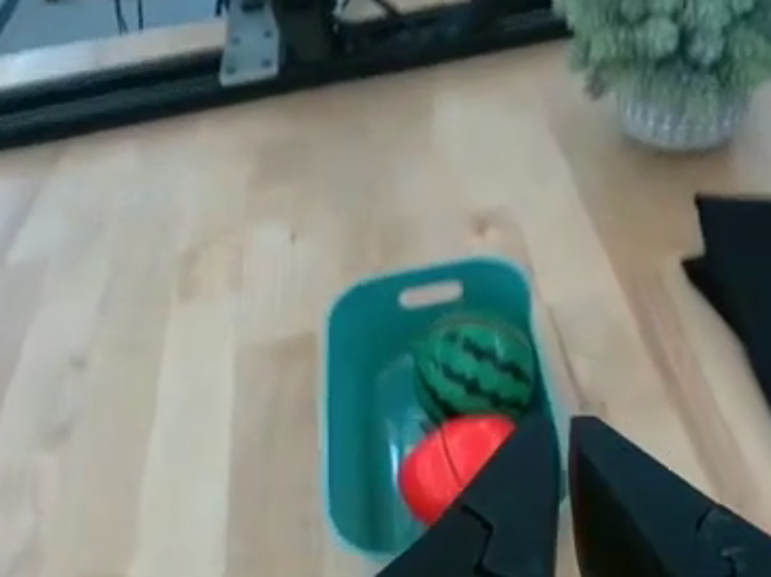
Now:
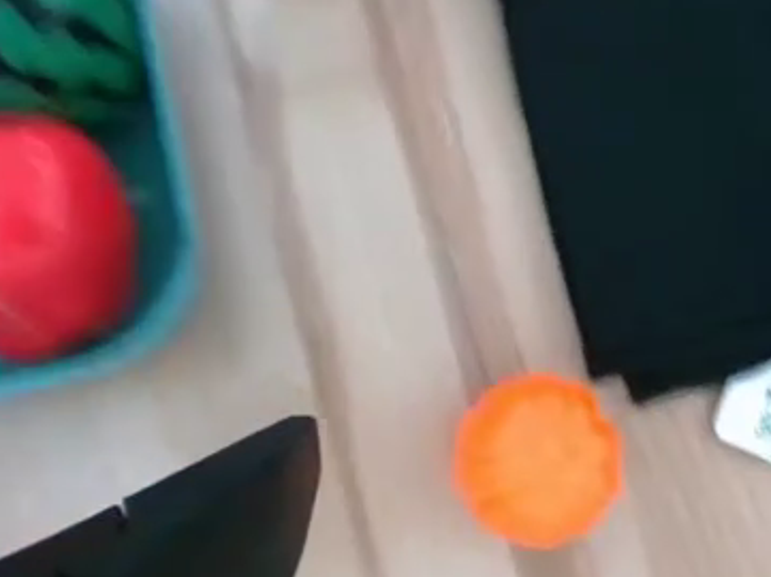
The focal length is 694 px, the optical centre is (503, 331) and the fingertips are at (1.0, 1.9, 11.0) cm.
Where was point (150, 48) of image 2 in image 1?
[543, 380]
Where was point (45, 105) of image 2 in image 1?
[492, 410]
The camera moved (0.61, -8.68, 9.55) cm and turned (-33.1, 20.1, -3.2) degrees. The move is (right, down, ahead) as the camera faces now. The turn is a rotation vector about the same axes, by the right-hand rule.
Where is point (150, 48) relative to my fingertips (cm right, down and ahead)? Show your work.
In image 1: (543, 380)
Lens distortion: small
Corrected for the turn = (543, 380) rotated by (33.1, -20.1, 3.2) degrees = (283, -73)
Parallax in x = 283 − 150 = 133 px
Pixels from centre = 283 − 503 = -220 px
Depth = (focal length × move right − pixels from centre × move ahead) / parallax = (694 × 0.61 − (-220) × 9.55) / 133 = (423.34 − (-2101)) / 133 = 2524.34 / 133 = 19.0 cm
Right of the camera = (x − centre x) × depth / focal length = (150 − 503) × 19.0 / 694 = -9.7 cm
Down from the camera = (y − centre y) × depth / focal length = (48 − 331) × 19.0 / 694 = -7.7 cm
Offset = (right, down, depth) − fingertips = (-9.7, -7.7, 19.0) − (1.0, 1.9, 11.0) = (-10.7, -9.6, 8.0) cm
Between the fingers? no
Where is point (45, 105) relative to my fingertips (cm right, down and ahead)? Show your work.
In image 1: (492, 410)
Lens distortion: small
Corrected for the turn = (492, 410) rotated by (33.1, -20.1, 3.2) degrees = (220, -41)
Parallax in x = 220 − 45 = 175 px
Pixels from centre = 220 − 503 = -283 px
Depth = (focal length × move right − pixels from centre × move ahead) / parallax = (694 × 0.61 − (-283) × 9.55) / 175 = (423.34 − (-2702.65)) / 175 = 3125.99 / 175 = 17.9 cm
Right of the camera ≈ -12.0 cm
Down from the camera ≈ -5.9 cm
Offset = (right, down, depth) − fingertips = (-12.0, -5.9, 17.9) − (1.0, 1.9, 11.0) = (-13.0, -7.8, 6.9) cm
Between the fingers? no
